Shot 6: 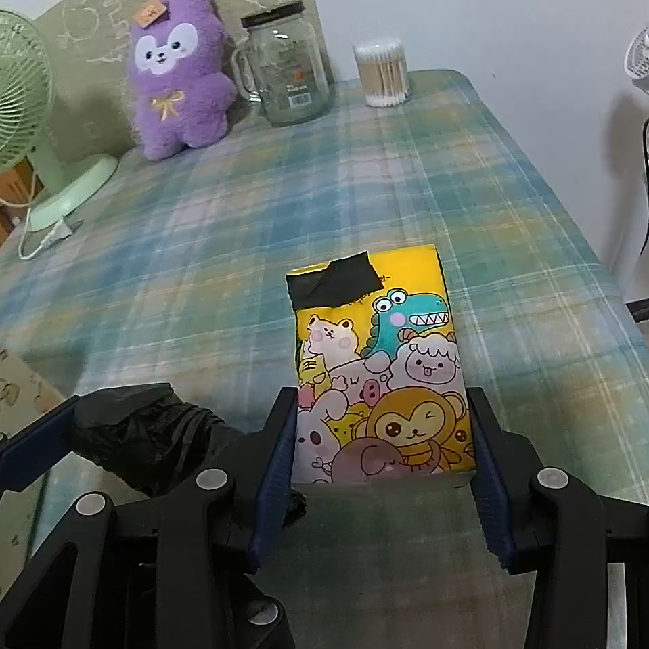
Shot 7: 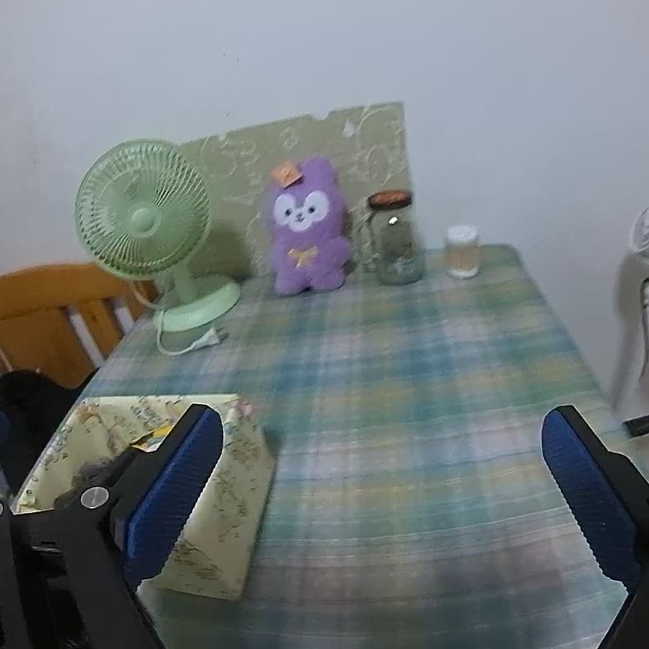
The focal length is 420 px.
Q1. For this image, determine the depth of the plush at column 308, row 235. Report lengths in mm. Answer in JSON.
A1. {"value_mm": 658}

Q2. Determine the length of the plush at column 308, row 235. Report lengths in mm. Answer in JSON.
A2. {"value_mm": 219}

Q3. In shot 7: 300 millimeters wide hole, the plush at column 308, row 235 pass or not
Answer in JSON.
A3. {"value": true}

